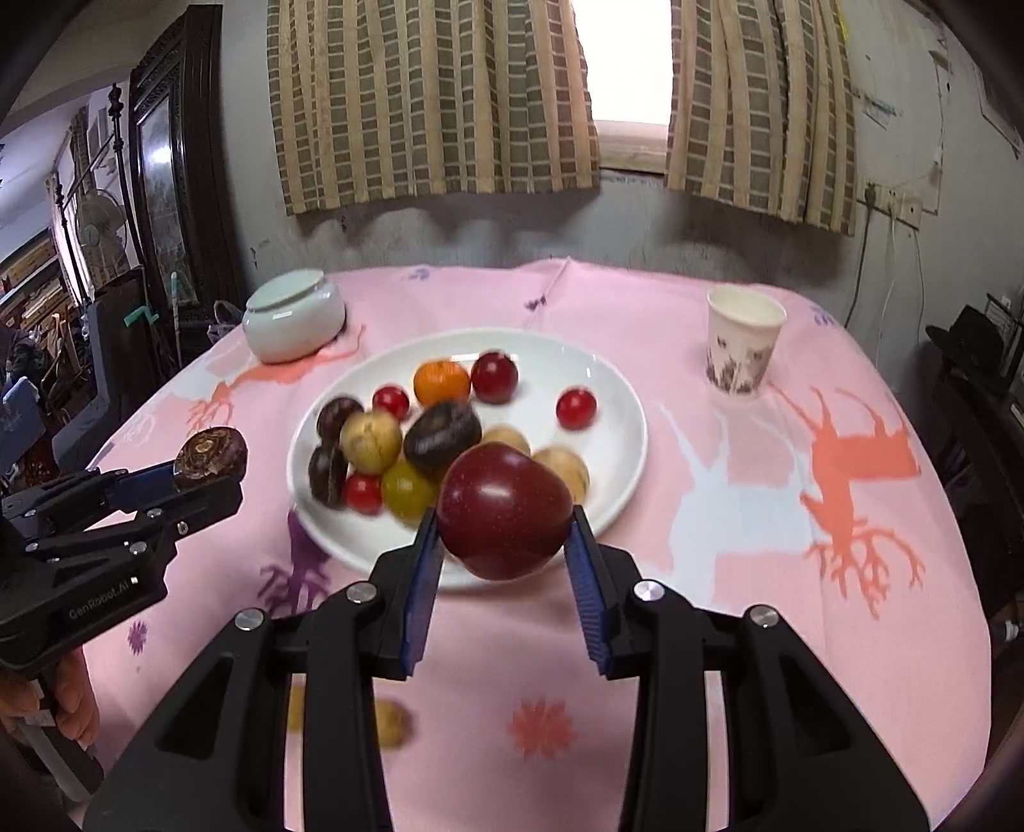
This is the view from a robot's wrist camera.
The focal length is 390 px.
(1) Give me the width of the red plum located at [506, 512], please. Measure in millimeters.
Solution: 38 mm
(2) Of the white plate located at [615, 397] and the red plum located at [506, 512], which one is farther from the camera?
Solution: The white plate
